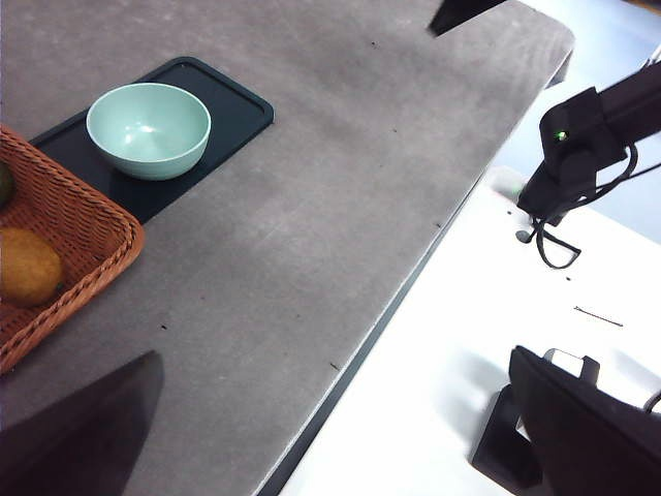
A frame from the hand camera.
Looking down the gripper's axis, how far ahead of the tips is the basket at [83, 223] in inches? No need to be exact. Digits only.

12

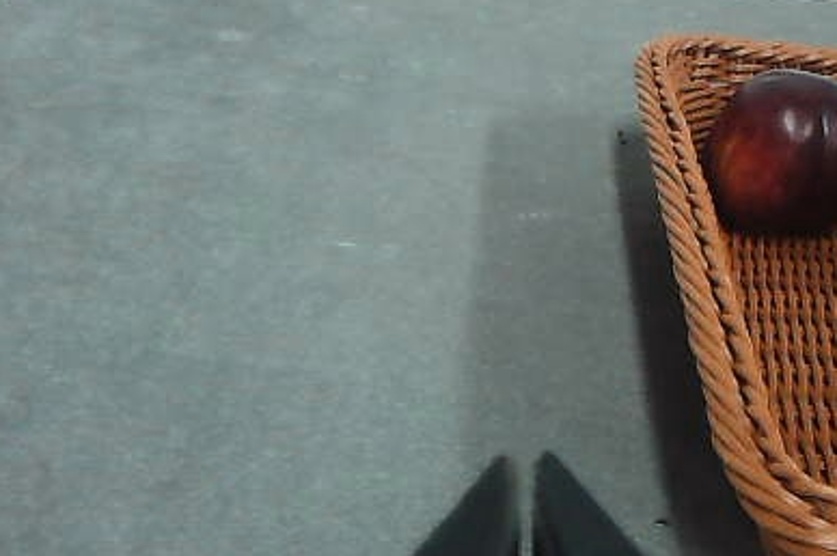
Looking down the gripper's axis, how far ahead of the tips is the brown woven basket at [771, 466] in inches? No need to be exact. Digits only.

3

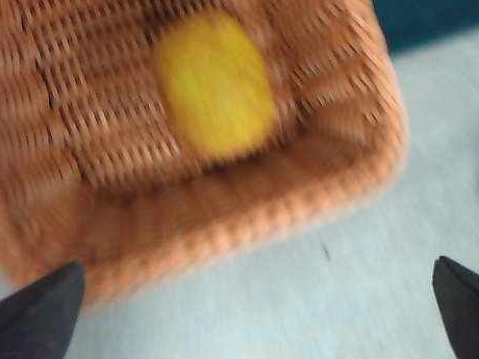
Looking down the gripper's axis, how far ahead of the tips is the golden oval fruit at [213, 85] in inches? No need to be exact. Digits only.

5

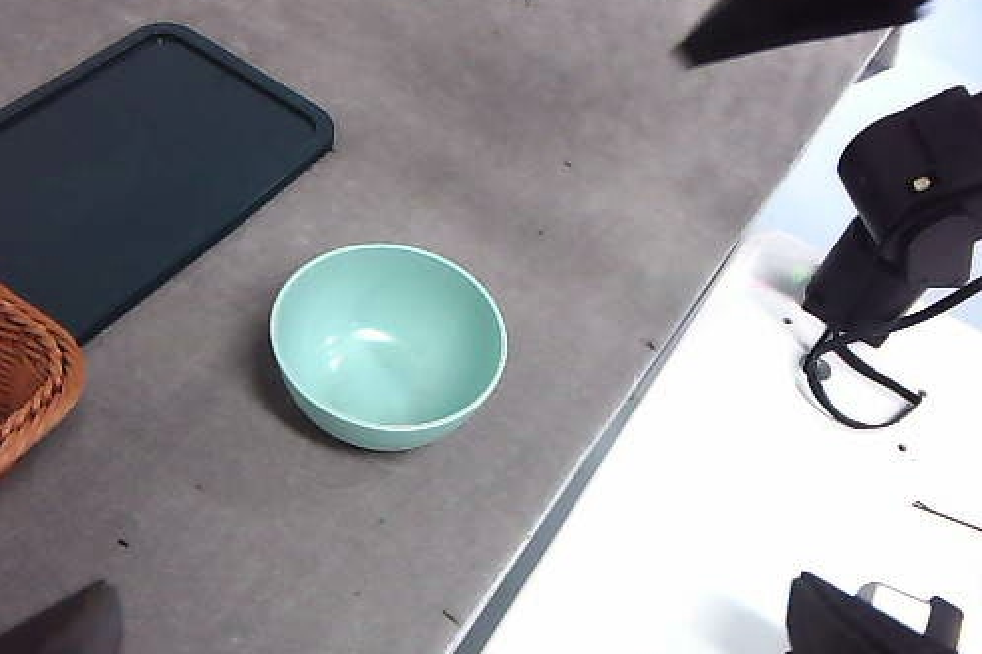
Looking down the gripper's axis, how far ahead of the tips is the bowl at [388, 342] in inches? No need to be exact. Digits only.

15

